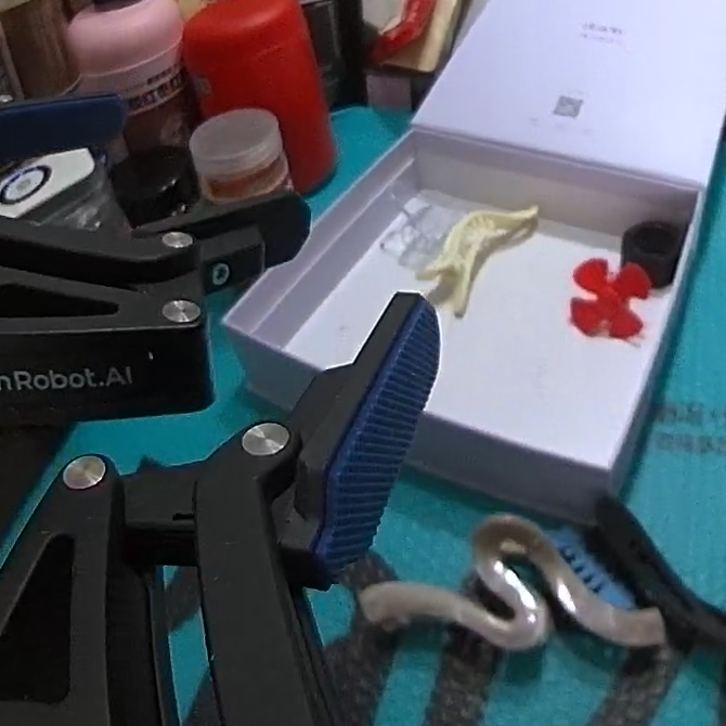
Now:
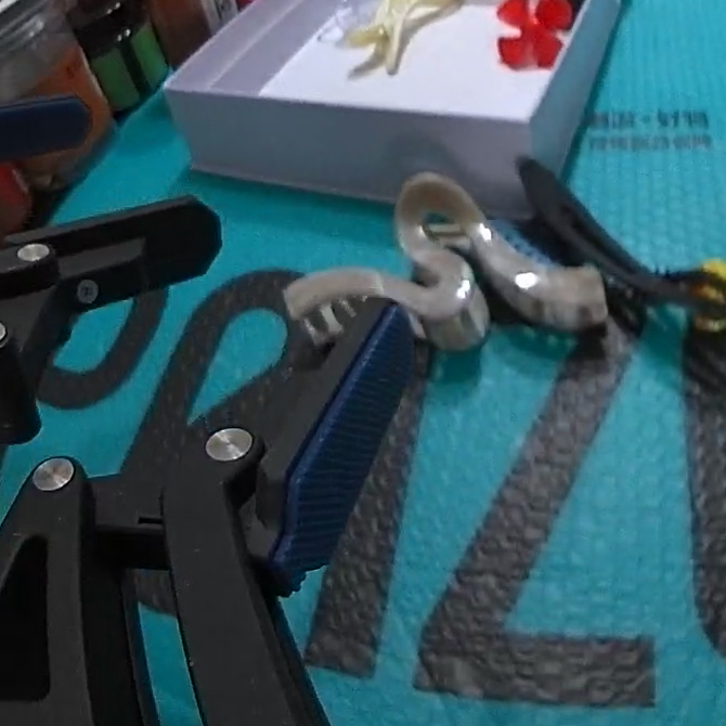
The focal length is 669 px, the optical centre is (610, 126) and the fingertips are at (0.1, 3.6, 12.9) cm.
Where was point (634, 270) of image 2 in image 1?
[691, 605]
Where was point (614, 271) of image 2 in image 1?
[673, 605]
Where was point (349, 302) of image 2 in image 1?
[426, 618]
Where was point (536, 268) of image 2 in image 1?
[606, 610]
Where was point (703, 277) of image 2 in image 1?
out of view
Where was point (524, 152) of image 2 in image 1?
[603, 488]
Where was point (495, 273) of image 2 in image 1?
[563, 600]
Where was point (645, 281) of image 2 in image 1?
[700, 619]
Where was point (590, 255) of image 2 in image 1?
[651, 585]
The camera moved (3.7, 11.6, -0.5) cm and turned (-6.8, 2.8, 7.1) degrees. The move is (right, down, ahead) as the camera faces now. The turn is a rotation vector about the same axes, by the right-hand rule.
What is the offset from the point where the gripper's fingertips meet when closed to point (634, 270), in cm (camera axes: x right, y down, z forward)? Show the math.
In image 1: (691, 605)
Lens distortion: too large to triangulate
Depth by eye ≈ 26.3 cm
Right of the camera = (x - centre x) · depth / focal length = (634 - 610) · 26.3 / 669 = 0.9 cm
Down from the camera = (y - centre y) · depth / focal length = (270 - 126) · 26.3 / 669 = 5.7 cm
From the fingertips = (right, down, depth) - fingertips = (0.9, 5.7, 26.3) - (0.1, 3.6, 12.9) = (0.8, 2.1, 13.4) cm
Would closing now pinch that exact spot? no
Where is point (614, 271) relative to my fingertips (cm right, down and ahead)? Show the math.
In image 1: (673, 605)
Lens distortion: too large to triangulate
Depth by eye ≈ 26.3 cm
Right of the camera = (x - centre x) · depth / focal length = (614 - 610) · 26.3 / 669 = 0.2 cm
Down from the camera = (y - centre y) · depth / focal length = (271 - 126) · 26.3 / 669 = 5.7 cm
From the fingertips = (right, down, depth) - fingertips = (0.2, 5.7, 26.3) - (0.1, 3.6, 12.9) = (0.1, 2.1, 13.4) cm
Would closing now pinch that exact spot? no
